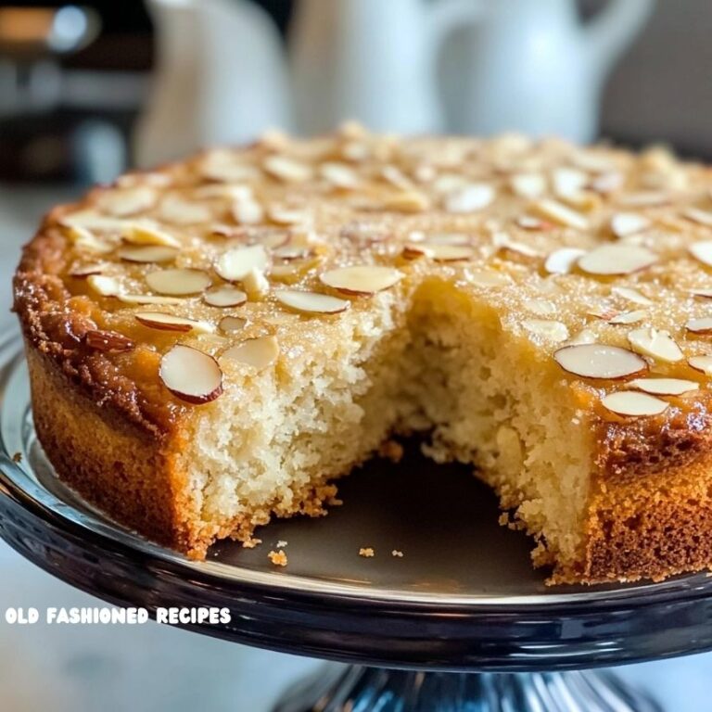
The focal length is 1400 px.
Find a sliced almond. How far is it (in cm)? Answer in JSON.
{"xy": [600, 361], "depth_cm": 31.4}
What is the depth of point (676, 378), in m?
0.311
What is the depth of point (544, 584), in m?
0.298
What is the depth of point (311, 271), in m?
0.356
